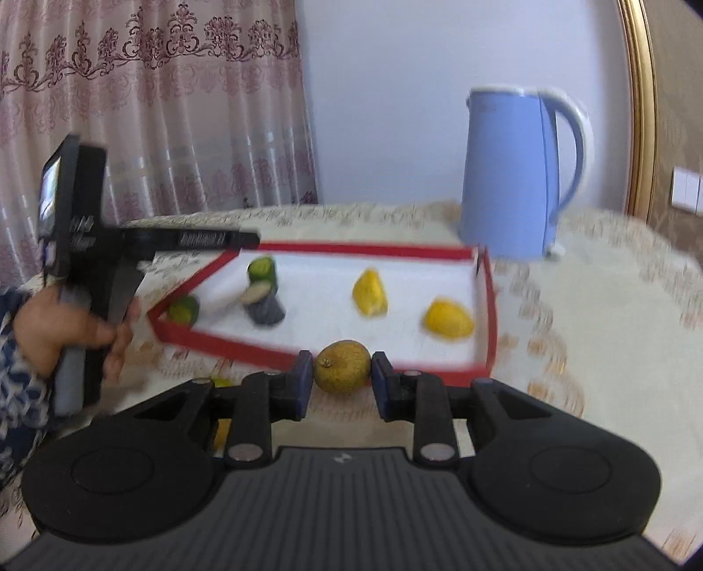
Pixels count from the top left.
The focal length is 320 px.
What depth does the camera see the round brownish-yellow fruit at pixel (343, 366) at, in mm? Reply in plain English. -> It's roughly 127 millimeters from the lens.
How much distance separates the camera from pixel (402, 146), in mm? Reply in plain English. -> Estimated at 1123 millimeters.
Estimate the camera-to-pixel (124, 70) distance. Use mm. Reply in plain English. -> Looks like 723 millimeters.
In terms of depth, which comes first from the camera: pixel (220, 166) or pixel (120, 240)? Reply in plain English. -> pixel (120, 240)
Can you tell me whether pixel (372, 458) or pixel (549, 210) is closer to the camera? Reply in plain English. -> Pixel (372, 458) is closest.
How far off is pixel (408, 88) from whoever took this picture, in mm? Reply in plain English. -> 998 millimeters or so.
